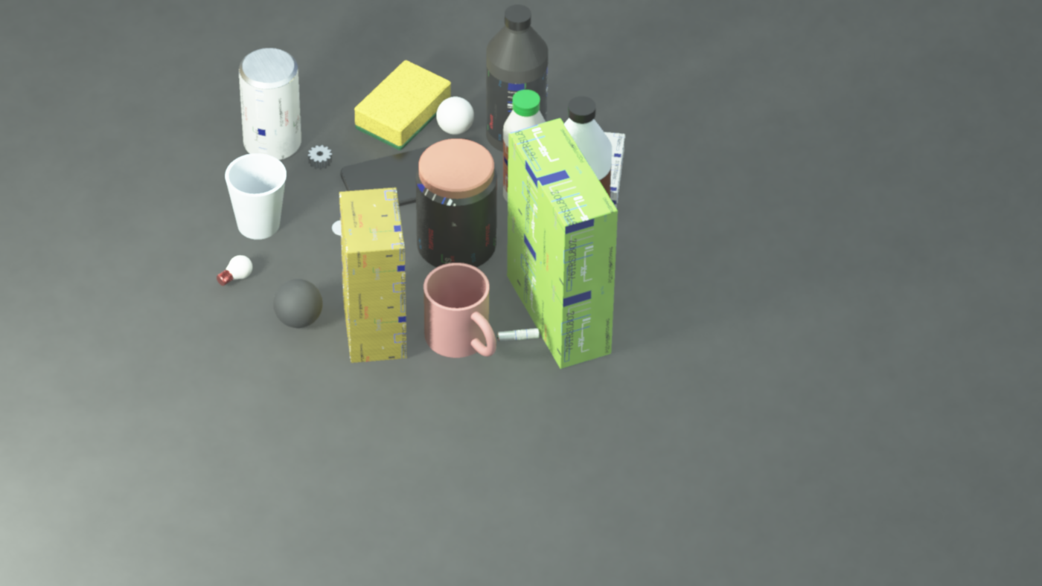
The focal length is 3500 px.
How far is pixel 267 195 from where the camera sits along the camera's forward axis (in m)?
3.856

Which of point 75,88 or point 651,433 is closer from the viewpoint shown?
point 651,433

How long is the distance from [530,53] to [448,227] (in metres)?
0.235

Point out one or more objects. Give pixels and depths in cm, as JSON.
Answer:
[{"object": "ball", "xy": [298, 303], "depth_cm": 378.4}, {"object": "mug", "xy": [458, 311], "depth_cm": 374.2}]

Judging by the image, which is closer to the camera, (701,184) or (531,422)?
(531,422)

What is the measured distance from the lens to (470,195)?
3.799 meters

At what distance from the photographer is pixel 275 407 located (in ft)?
12.278

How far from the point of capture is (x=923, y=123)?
4.055 m

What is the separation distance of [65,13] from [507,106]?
0.580 metres

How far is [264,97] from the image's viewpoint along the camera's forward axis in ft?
12.865

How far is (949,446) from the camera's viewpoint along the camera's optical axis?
12.192 feet

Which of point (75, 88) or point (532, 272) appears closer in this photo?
point (532, 272)

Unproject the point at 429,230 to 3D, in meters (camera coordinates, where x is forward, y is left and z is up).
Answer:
(3.843, 0.100, 0.069)

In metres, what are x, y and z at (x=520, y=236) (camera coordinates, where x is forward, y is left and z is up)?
(3.786, 0.000, 0.061)

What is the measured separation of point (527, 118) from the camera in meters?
3.866

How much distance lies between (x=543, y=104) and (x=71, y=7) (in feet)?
1.996

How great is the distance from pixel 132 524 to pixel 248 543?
0.123m

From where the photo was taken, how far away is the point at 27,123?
4038mm
